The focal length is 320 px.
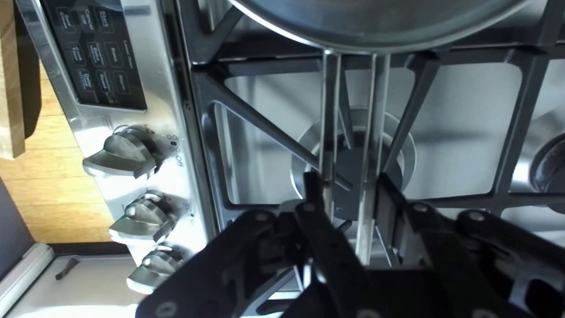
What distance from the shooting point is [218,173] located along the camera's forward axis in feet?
0.91

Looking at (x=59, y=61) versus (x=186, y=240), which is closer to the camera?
(x=59, y=61)

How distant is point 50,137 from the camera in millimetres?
1310

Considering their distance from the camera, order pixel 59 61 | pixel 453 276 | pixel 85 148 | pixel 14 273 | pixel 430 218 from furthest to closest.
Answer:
pixel 14 273 → pixel 85 148 → pixel 59 61 → pixel 430 218 → pixel 453 276

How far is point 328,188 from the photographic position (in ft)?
0.52

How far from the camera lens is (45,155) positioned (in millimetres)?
1349

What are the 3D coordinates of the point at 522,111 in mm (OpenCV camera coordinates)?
(180, -37, 245)

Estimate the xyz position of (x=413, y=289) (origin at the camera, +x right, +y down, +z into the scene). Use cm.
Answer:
(3.5, 3.5, 8.8)

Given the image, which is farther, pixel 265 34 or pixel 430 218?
pixel 265 34

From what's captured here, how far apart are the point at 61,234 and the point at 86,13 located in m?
1.65

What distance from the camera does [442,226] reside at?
115 mm

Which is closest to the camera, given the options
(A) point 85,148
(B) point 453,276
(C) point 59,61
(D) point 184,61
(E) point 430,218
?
(B) point 453,276

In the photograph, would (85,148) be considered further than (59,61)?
Yes

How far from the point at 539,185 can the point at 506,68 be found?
0.434 feet

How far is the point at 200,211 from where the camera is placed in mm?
311

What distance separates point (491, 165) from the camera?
340mm

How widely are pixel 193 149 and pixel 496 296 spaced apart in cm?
24.3

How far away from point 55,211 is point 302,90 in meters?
1.63

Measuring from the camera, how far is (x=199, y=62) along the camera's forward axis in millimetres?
232

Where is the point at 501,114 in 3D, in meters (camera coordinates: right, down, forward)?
(0.209, -0.045, 0.313)

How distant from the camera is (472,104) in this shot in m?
0.31

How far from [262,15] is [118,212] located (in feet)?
0.94

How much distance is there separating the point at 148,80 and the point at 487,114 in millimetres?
310
